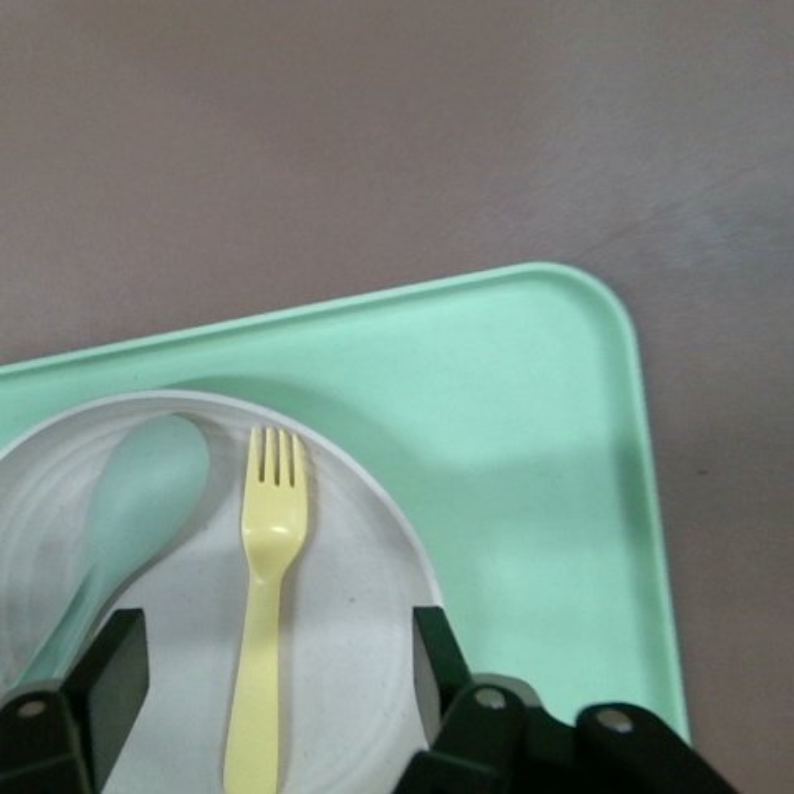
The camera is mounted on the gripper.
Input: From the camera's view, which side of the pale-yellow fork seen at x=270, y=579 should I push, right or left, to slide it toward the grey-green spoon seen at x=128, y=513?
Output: Right.
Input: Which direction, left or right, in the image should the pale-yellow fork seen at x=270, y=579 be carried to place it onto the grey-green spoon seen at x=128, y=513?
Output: Left.
